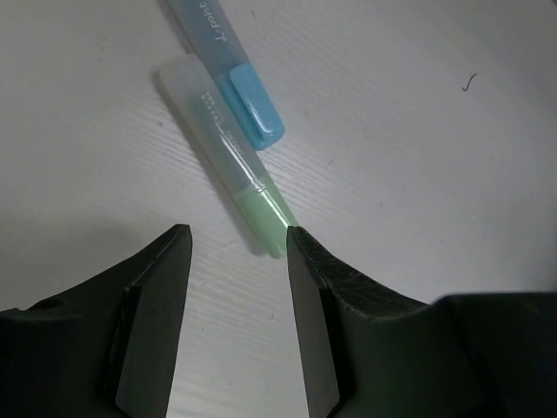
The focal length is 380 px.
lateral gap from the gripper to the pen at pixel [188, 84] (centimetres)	2.6 to the left
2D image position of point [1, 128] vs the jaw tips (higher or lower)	higher
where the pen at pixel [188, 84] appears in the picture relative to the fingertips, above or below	above
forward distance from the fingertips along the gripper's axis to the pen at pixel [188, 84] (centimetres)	8.1
